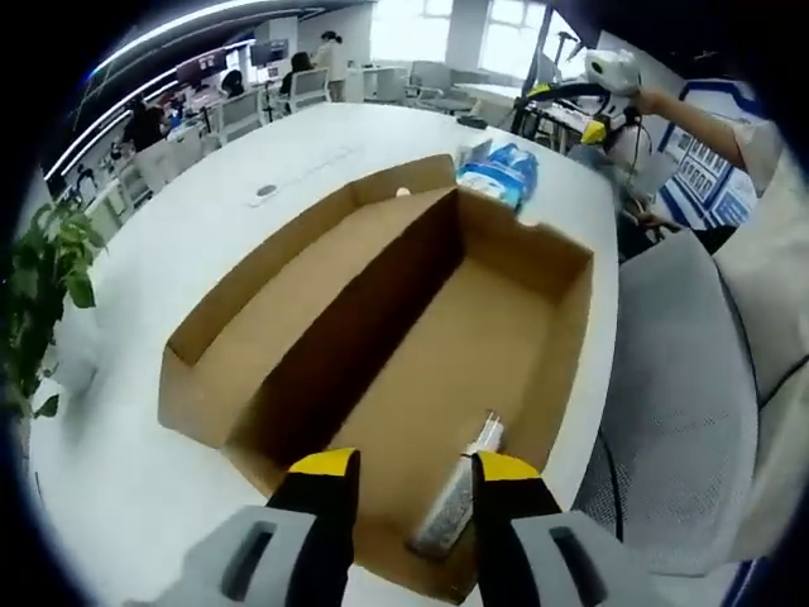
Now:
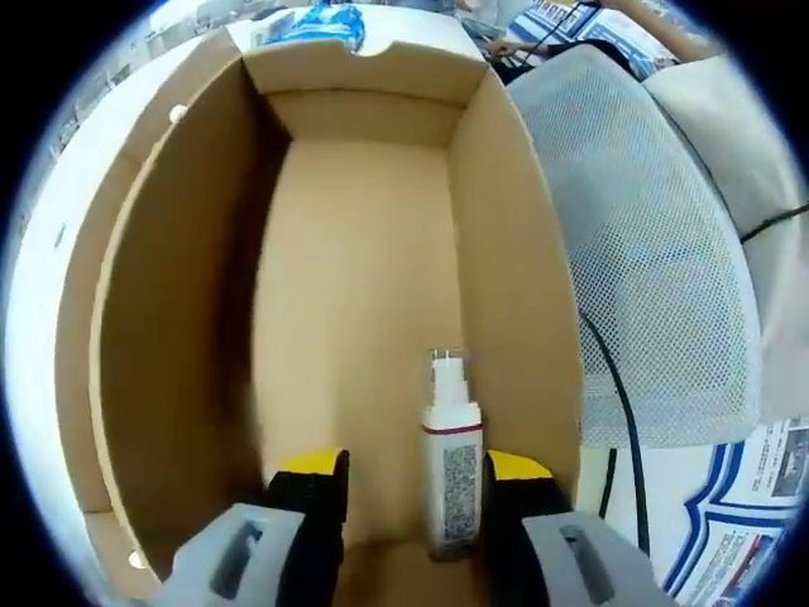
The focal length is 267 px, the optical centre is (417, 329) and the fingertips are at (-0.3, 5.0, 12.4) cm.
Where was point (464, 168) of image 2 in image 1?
[558, 324]
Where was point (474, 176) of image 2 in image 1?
[561, 328]
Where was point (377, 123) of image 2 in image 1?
[520, 271]
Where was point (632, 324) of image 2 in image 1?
[647, 480]
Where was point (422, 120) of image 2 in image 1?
[547, 280]
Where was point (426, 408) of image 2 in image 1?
[470, 443]
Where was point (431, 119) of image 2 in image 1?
[552, 281]
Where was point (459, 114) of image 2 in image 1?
[568, 284]
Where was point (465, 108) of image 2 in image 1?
[573, 281]
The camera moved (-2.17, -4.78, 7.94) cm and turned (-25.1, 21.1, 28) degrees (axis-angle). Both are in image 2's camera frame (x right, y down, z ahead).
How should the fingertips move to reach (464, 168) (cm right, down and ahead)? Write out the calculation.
Same point in image 1: (558, 324)
Lens distortion: too large to triangulate
Depth by eye ~ 14.9 cm
Right of the camera ~ 3.1 cm
Down from the camera ~ -10.5 cm
From the fingertips = (right, down, depth) - fingertips = (3.1, -10.5, 14.9) - (-0.3, 5.0, 12.4) = (3.4, -15.5, 2.5) cm
Between the fingers? no
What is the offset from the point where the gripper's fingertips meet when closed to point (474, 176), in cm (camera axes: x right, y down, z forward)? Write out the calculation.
Same point in image 1: (561, 328)
Lens distortion: too large to triangulate
Depth by eye ~ 13.7 cm
Right of the camera ~ 3.4 cm
Down from the camera ~ -9.1 cm
From the fingertips = (right, down, depth) - fingertips = (3.4, -9.1, 13.7) - (-0.3, 5.0, 12.4) = (3.7, -14.1, 1.3) cm
Between the fingers? no
